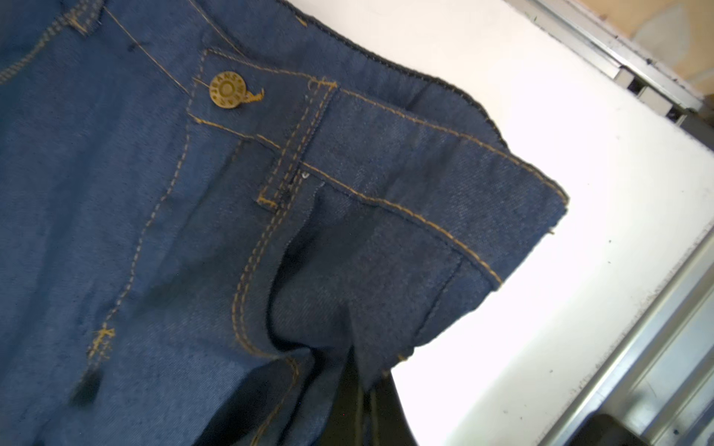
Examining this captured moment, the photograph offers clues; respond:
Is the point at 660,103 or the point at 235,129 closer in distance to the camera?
the point at 235,129

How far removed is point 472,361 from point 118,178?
229 mm

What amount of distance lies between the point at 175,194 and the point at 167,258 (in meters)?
0.032

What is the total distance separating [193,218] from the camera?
127 millimetres

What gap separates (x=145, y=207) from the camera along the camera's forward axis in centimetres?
13.7

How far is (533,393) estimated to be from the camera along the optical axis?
0.512 feet

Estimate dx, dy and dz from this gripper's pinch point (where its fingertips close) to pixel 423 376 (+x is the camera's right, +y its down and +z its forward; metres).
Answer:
(0.038, 0.045, 0.065)

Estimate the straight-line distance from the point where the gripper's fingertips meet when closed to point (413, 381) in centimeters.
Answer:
8.7

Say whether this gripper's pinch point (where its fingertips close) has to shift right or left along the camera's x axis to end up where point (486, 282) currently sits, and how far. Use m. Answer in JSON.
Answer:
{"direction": "right", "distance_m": 0.043}

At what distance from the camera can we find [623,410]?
15.4 centimetres

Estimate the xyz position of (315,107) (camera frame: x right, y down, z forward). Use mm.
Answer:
(-24, -49, 119)

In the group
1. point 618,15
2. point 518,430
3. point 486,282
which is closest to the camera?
point 486,282

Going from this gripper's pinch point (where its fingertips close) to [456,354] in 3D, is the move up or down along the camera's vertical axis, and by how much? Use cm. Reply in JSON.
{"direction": "down", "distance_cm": 3.1}

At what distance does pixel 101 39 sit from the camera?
0.137 metres

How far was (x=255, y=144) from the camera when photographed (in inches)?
5.03

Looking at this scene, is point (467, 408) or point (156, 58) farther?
point (467, 408)

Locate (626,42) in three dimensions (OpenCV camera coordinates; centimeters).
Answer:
(19.4, -12.1, 18.5)

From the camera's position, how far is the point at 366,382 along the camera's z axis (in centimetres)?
7.1

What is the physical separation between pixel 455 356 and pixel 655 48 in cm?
25.1

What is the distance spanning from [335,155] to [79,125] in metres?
0.148

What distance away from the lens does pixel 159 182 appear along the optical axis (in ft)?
0.450

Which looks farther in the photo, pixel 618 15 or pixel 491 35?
pixel 618 15

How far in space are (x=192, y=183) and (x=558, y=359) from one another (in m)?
0.236

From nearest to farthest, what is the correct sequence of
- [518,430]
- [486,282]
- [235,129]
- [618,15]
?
1. [486,282]
2. [235,129]
3. [518,430]
4. [618,15]

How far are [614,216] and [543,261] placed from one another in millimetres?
48

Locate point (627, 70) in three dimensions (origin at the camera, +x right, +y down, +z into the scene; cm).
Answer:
(16.9, -8.8, 16.1)

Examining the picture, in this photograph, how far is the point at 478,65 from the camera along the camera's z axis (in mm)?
148
